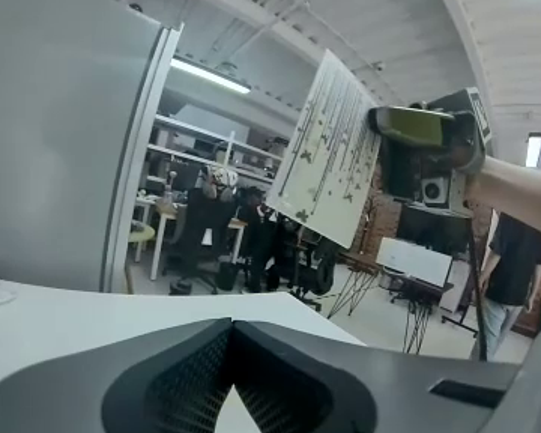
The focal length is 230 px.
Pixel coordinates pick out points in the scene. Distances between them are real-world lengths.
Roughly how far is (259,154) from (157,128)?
1681mm

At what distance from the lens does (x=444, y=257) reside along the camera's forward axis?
162.8cm

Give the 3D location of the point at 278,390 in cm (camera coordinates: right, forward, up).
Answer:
(0.5, 7.1, -6.1)

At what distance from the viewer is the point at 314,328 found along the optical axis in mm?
620

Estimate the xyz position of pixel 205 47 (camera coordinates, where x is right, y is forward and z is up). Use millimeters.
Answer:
(-822, 2518, 2290)

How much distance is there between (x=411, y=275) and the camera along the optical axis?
1802mm

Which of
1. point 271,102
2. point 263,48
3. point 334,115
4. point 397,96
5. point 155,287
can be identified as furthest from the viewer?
point 271,102

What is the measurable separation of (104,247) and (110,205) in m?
0.116

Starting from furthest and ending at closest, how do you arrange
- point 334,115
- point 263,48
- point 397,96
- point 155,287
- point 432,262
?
1. point 397,96
2. point 263,48
3. point 155,287
4. point 432,262
5. point 334,115

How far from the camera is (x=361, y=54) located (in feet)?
7.101

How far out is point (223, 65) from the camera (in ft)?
7.568

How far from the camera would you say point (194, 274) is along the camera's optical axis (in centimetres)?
230.3

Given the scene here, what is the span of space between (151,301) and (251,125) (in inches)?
156.26

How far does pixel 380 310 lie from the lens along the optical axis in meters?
3.057

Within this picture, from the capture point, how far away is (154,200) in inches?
93.17

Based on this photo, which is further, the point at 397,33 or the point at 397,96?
the point at 397,96

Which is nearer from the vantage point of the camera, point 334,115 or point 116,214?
point 334,115

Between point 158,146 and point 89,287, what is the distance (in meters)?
2.781

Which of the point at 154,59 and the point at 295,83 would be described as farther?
the point at 295,83

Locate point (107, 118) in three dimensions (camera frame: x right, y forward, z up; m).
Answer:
(-0.394, 0.440, 0.242)

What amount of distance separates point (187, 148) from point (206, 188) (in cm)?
177.1

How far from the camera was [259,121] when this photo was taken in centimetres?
396.7

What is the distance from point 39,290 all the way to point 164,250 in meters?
2.440
